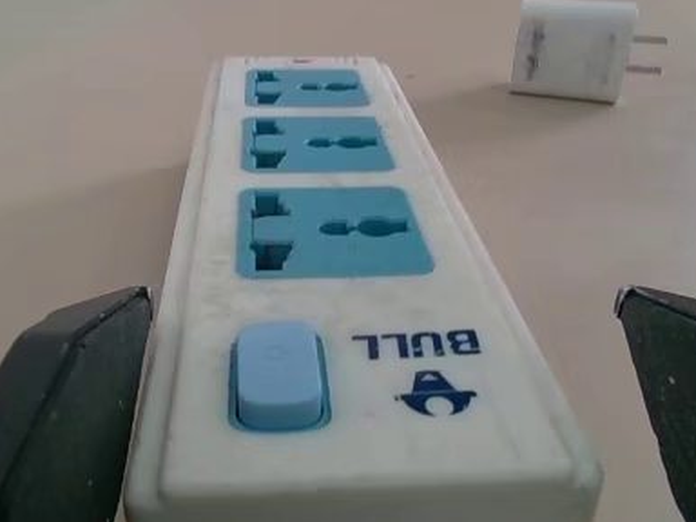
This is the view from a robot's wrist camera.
the surface at (x=370, y=396)-to-surface at (x=37, y=234) depth gap - 105 millimeters.
spatial distance the power strip at pixel (x=345, y=345) to the surface at (x=62, y=356) - 42 millimeters.
which nearer the power strip at pixel (x=345, y=345) or the surface at (x=62, y=356) - The surface at (x=62, y=356).
straight-line distance the surface at (x=37, y=234) to the surface at (x=82, y=182) - 33 millimeters.
